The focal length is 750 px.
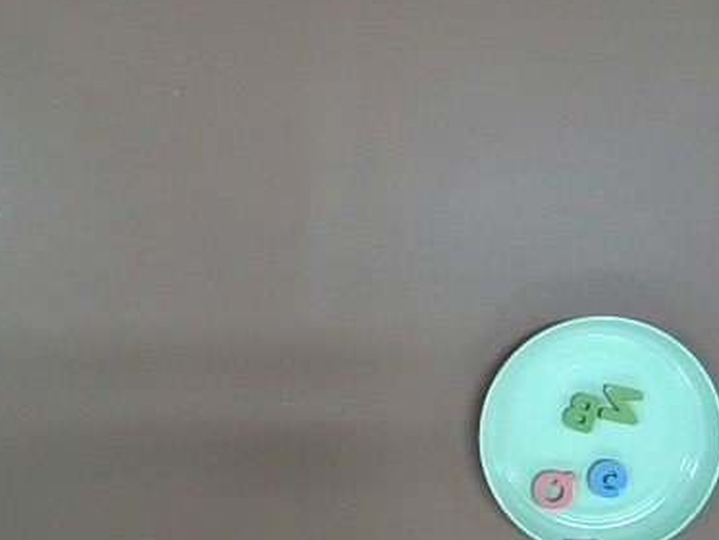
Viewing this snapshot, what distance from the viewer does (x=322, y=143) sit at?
0.633 metres

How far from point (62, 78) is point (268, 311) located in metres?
0.267

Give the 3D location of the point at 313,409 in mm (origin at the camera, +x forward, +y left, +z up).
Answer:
(635, 39, -119)

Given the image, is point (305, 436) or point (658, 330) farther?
point (305, 436)

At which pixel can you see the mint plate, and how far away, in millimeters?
[602,346], 614 millimeters

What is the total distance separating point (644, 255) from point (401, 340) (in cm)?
21.5

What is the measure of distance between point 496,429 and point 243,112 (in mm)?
339

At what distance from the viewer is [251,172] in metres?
0.638

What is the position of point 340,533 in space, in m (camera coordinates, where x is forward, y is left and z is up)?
(0.634, 0.016, -0.225)

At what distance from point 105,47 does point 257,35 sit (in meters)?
0.131

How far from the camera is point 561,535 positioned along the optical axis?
60.7 centimetres

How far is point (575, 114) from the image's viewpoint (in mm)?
617

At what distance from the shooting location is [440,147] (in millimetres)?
626

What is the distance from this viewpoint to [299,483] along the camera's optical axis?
0.637 metres

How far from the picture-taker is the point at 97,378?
25.55 inches

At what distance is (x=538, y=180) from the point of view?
0.620 m

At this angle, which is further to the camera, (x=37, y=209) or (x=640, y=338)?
(x=37, y=209)

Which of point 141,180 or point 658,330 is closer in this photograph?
point 658,330
